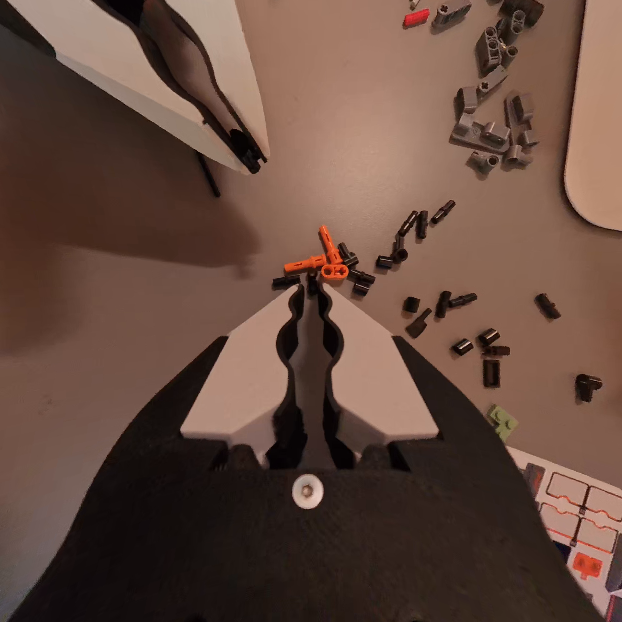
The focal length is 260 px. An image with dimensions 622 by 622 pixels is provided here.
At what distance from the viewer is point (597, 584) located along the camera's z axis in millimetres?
151

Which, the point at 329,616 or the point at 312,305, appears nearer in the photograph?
the point at 329,616

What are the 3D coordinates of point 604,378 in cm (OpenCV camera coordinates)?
(17.8, 4.1, 15.8)

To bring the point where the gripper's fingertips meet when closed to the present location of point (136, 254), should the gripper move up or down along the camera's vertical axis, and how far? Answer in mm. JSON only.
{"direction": "up", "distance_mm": 18}

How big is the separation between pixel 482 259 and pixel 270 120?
15.6 centimetres

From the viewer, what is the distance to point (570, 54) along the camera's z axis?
0.167 m

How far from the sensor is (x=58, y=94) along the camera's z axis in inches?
6.14

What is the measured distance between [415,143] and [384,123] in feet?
0.076

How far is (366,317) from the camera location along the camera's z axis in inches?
4.12

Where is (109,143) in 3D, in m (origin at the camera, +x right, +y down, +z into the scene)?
(-0.120, -0.100, 0.156)

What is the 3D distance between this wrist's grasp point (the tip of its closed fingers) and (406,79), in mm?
143

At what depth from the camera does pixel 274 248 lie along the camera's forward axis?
157 millimetres

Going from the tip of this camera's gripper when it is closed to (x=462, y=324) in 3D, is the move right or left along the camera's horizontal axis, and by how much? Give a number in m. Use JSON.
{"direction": "right", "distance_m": 0.091}

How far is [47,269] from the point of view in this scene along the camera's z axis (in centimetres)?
15.2

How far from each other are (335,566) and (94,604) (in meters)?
0.035

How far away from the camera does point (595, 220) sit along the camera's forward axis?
159 millimetres

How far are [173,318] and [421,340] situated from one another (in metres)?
0.148

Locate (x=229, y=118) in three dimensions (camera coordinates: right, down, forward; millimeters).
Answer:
(-50, -117, 159)

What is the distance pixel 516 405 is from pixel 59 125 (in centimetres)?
32.0

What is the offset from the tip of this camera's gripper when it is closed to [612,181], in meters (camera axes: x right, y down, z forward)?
(0.185, -0.065, 0.008)

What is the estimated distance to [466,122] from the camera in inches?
6.12

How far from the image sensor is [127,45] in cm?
8.1

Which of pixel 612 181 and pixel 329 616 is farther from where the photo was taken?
pixel 612 181

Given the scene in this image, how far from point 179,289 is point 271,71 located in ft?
0.477
